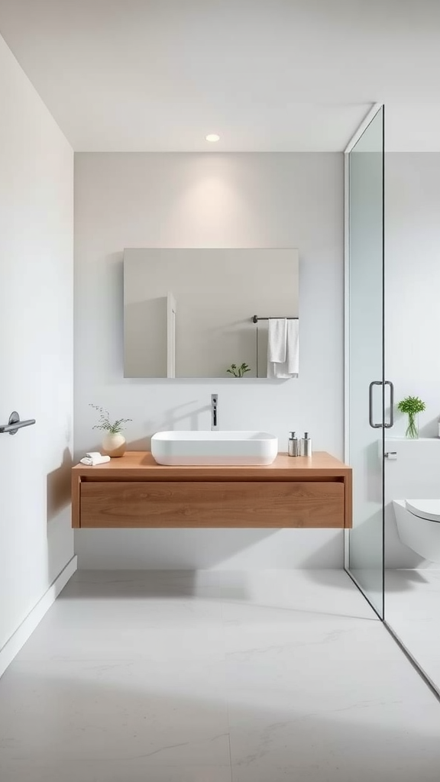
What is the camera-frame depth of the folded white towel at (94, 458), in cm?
297.3
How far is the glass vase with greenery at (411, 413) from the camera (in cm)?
349.8
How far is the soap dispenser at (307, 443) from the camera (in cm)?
325.4
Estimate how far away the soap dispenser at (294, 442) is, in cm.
325.4
